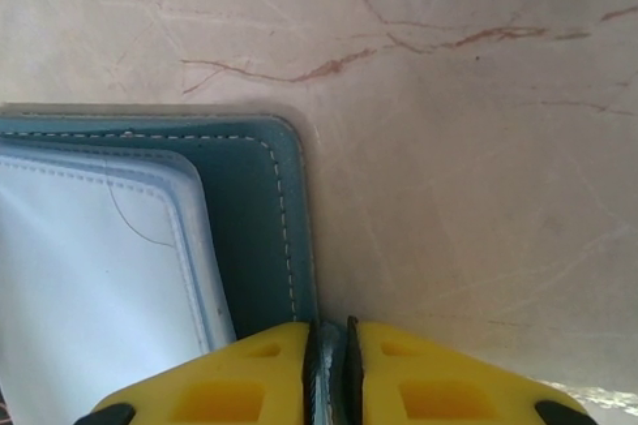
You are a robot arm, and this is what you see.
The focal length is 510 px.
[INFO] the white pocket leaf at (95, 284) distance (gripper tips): 2 in
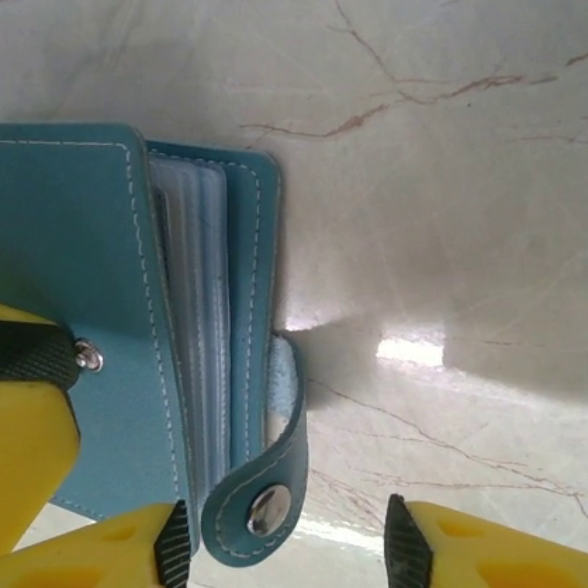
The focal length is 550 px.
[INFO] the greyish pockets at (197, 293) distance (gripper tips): 2 in
